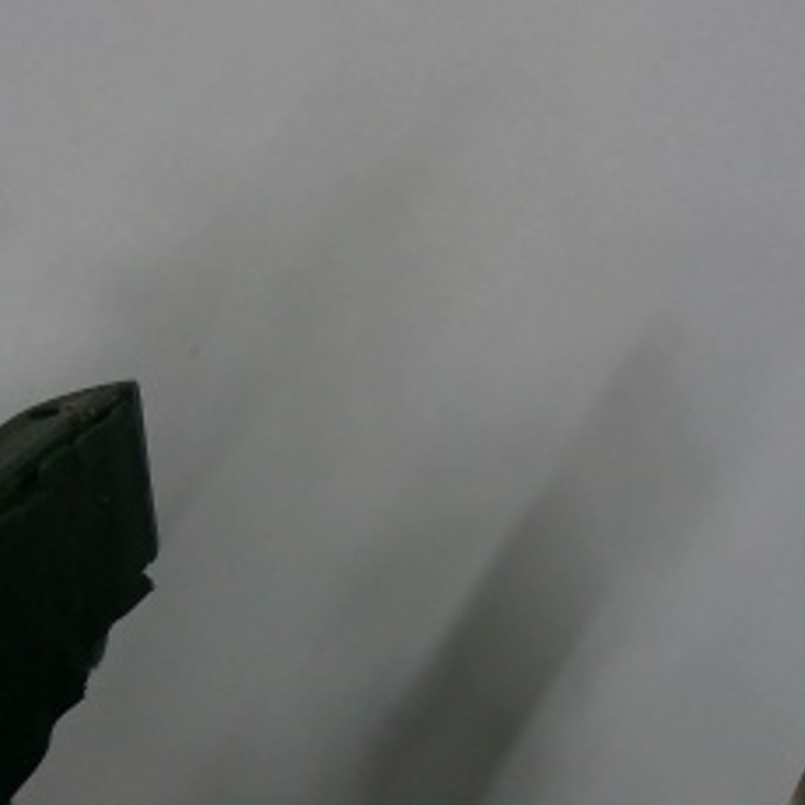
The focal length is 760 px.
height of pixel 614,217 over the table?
0 mm.
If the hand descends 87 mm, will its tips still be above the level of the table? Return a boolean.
False.
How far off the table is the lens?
156 mm.
